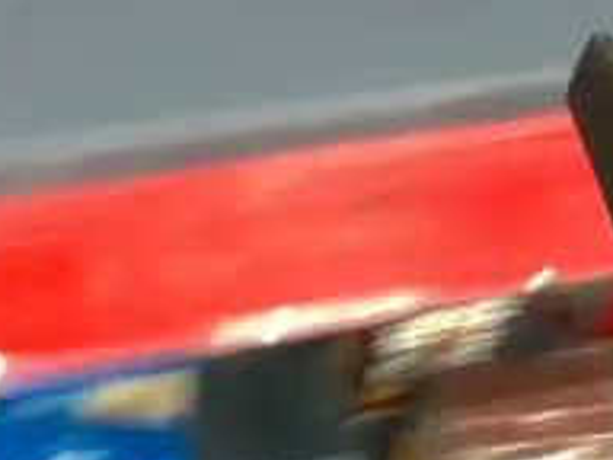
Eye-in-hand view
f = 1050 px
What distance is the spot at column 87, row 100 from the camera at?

21.4 cm

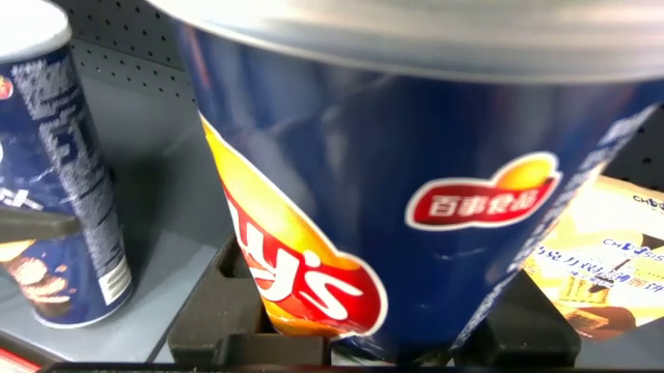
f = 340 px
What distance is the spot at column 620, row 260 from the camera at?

21.6 cm

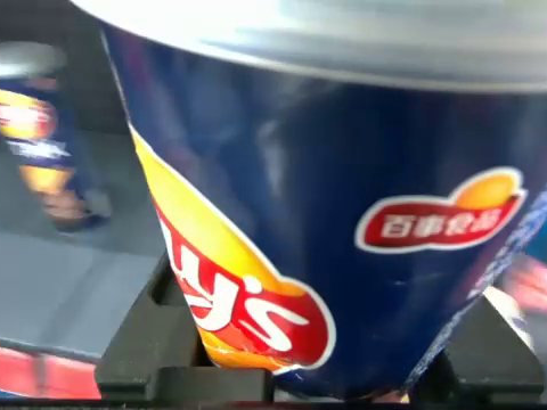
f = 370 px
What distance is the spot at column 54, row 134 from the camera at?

38.3 cm

